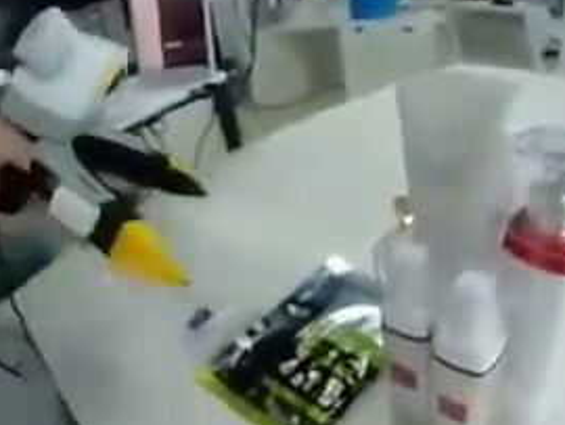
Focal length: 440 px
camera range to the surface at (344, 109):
85.5 cm
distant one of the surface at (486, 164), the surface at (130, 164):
the surface at (130, 164)
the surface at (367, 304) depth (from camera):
32.9 cm
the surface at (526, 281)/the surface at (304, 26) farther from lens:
the surface at (304, 26)
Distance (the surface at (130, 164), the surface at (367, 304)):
21.5 cm
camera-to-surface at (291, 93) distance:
364.6 cm
